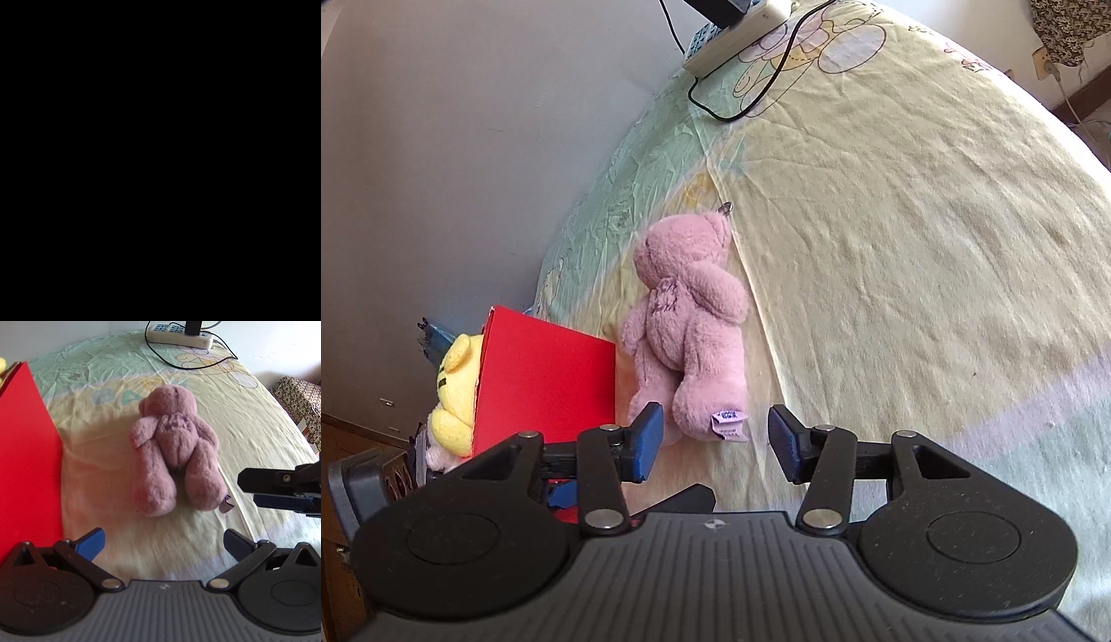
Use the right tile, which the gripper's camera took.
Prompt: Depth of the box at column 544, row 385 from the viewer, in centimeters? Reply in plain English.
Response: The box at column 544, row 385 appears at a camera distance of 29 cm.

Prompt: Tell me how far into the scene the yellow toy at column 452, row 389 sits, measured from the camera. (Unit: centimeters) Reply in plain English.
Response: The camera depth at the yellow toy at column 452, row 389 is 24 cm.

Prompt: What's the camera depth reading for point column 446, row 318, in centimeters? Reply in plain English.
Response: The distance between the lens and point column 446, row 318 is 91 cm.

